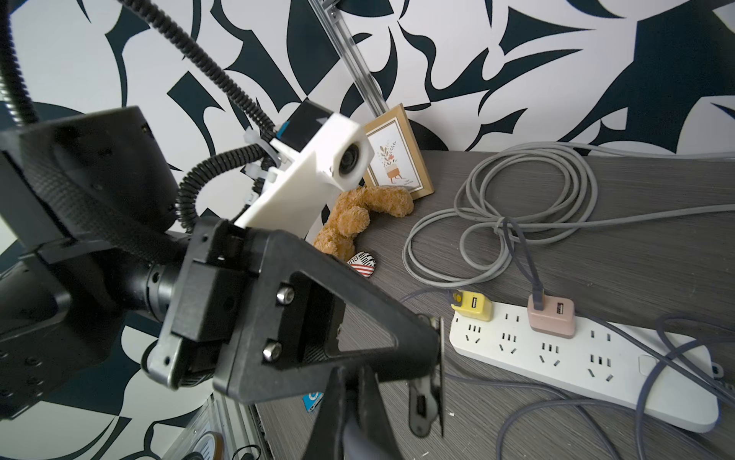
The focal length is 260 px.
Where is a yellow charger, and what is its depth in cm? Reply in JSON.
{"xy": [471, 304], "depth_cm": 32.7}
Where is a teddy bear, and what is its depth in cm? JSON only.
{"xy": [384, 198], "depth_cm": 58.0}
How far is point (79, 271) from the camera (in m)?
0.14
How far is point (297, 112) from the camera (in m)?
0.15
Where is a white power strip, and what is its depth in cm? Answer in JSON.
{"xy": [593, 365], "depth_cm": 26.9}
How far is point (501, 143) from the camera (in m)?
0.56
